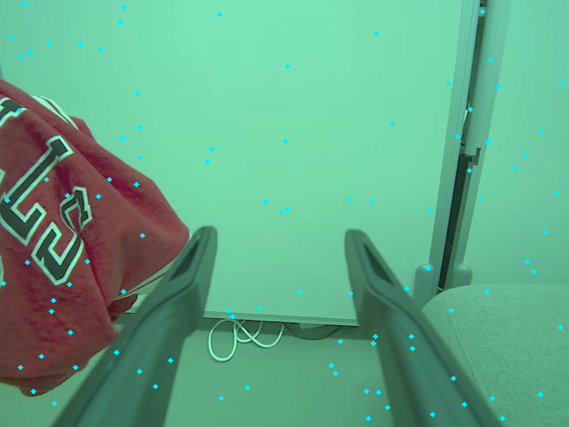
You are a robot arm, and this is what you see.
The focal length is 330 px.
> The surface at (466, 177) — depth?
Approximately 66.6 cm.
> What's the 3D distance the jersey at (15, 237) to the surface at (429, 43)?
Approximately 66.8 cm.
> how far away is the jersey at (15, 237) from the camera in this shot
Approximately 16.1 cm.
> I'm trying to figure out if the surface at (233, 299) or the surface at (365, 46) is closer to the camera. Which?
The surface at (365, 46).
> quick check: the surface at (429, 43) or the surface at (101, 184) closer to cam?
The surface at (101, 184).
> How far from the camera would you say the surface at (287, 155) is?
Approximately 69.2 cm.
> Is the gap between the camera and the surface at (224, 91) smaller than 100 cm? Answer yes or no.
Yes.
